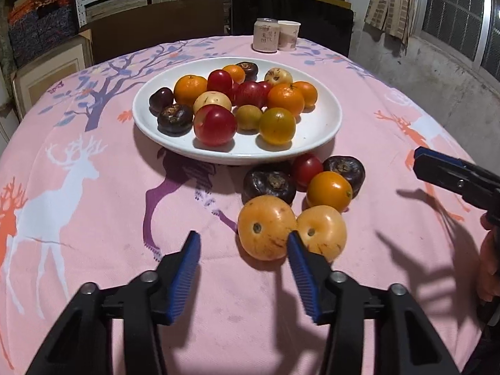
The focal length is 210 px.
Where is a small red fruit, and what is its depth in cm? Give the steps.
Location: (214, 121)
Opposite edges: (195, 115), (233, 136)
Size in the image = √((233 − 195)² + (136 − 115)²) = 43 px
Physical size ≈ 4.0 cm
Depth = focal length × physical size ÷ size in the image = 210 × 4.0 ÷ 43 = 19.5 cm
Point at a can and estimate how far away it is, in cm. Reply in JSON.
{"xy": [266, 27], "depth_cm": 41.3}
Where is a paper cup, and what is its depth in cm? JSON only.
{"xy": [289, 27], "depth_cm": 43.3}
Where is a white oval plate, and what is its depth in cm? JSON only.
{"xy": [318, 126], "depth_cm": 23.7}
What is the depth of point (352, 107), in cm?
30.1
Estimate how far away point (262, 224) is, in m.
0.129
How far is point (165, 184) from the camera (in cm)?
18.6
